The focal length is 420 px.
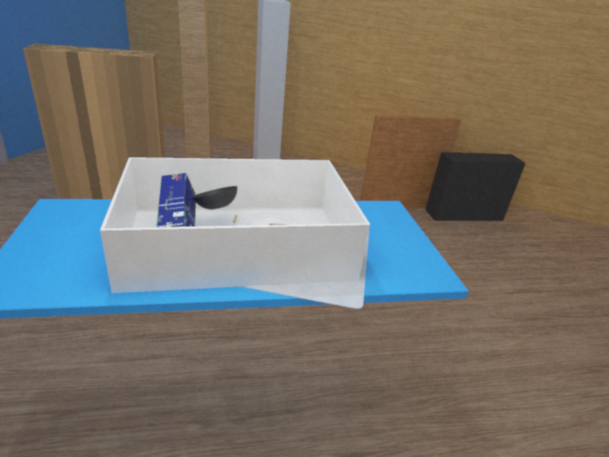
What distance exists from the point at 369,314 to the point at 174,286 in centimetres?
146.9

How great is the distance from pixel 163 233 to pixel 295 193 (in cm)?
55.3

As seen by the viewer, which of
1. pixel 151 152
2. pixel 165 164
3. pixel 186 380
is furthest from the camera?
pixel 151 152

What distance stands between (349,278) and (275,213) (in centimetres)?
36.2

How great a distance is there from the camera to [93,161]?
2.170 meters

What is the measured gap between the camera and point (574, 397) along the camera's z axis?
191.8 centimetres

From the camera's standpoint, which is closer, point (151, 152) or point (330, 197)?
point (330, 197)

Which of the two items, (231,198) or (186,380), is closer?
(231,198)

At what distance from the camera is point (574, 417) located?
5.988ft

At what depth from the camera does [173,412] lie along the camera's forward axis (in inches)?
65.47

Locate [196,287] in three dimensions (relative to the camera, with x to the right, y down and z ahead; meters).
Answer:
(-0.260, 0.141, 1.004)

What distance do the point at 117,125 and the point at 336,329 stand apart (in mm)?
1510

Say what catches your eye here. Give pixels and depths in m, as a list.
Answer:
- box (176, 202): 1.055 m
- bowl (216, 198): 1.091 m

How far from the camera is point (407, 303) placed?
2.374m

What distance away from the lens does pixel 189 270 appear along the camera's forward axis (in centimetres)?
97.4

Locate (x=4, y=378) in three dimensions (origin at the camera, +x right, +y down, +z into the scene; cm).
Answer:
(-122.8, 61.7, 171.9)

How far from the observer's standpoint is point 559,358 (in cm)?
212.0

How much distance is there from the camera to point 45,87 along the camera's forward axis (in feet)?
6.410
